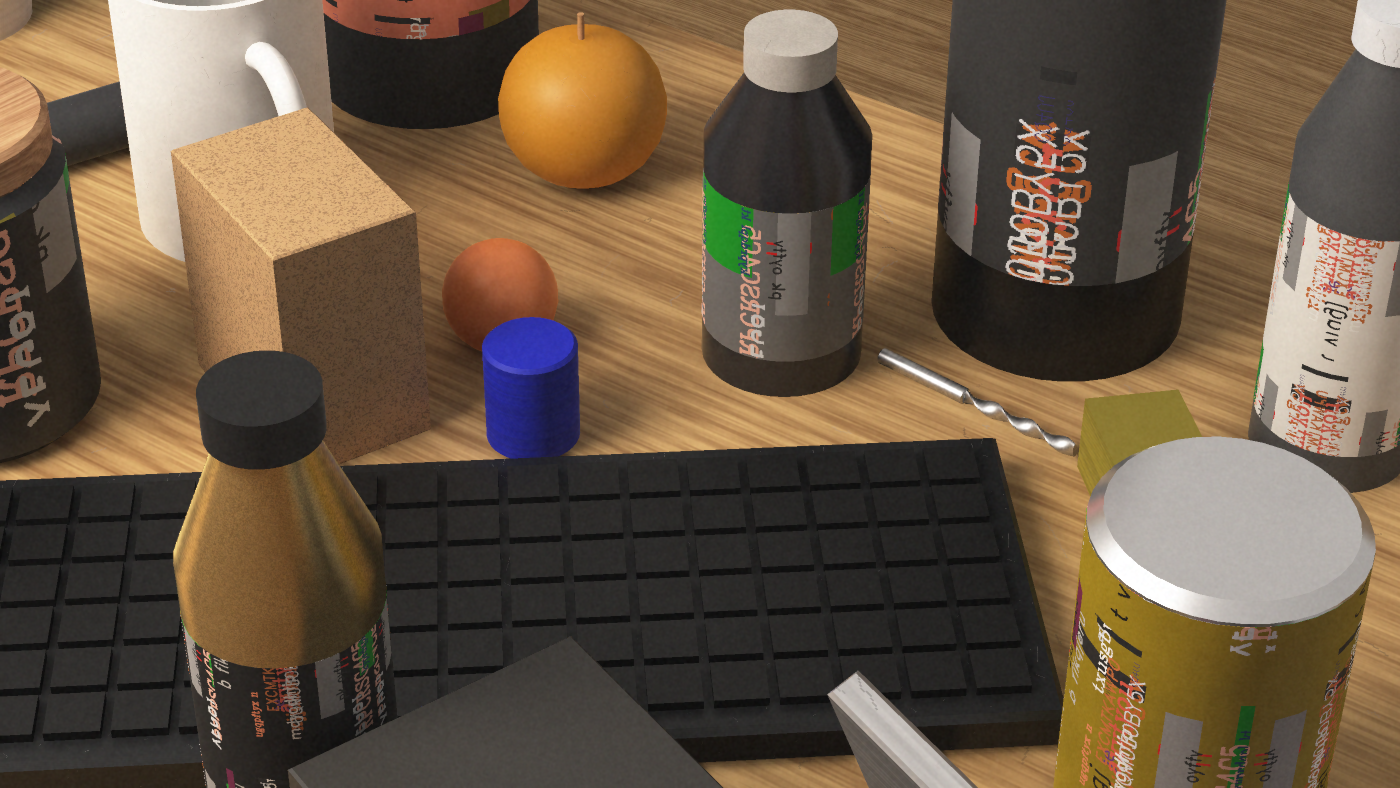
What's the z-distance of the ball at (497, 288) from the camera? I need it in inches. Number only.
35.9
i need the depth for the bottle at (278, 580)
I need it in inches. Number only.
25.8
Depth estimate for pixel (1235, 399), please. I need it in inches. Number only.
36.2
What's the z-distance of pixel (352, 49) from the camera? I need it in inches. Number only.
41.0
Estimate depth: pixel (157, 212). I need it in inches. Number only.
38.4
